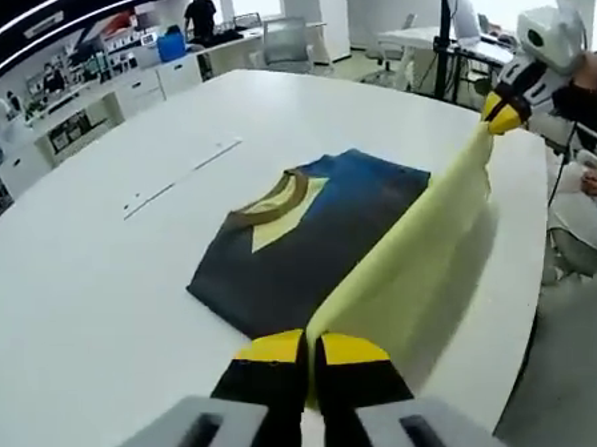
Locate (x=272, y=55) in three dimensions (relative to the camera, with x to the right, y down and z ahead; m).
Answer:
(-0.281, -1.736, 2.530)

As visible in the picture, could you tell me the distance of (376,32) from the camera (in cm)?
408.1

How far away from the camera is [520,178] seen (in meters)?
0.373

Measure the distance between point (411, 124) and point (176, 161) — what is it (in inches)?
19.57

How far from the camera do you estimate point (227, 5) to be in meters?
4.642

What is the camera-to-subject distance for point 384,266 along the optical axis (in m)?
0.142

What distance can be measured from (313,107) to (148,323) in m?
0.586

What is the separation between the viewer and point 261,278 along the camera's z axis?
11.69 inches

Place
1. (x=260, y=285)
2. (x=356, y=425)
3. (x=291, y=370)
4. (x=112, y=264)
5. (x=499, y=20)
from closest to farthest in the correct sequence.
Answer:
(x=356, y=425)
(x=291, y=370)
(x=260, y=285)
(x=112, y=264)
(x=499, y=20)

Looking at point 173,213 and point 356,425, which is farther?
point 173,213

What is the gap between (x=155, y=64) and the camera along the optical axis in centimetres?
209.1

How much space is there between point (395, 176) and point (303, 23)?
275.1 centimetres

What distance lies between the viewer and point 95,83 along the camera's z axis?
3.534 m

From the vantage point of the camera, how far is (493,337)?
0.698ft

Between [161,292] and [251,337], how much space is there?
0.133 meters

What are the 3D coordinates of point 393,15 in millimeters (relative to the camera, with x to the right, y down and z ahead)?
(1620, -3587, 3665)

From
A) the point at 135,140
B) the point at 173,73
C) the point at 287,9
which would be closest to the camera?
the point at 135,140

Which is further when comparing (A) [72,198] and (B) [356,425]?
(A) [72,198]

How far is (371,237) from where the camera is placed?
0.326 meters

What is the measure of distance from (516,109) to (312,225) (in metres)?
0.296

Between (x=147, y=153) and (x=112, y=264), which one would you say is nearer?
(x=112, y=264)

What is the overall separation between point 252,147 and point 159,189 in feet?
0.649

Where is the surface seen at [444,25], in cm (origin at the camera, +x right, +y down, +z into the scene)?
(47.5, -64.6, 65.9)
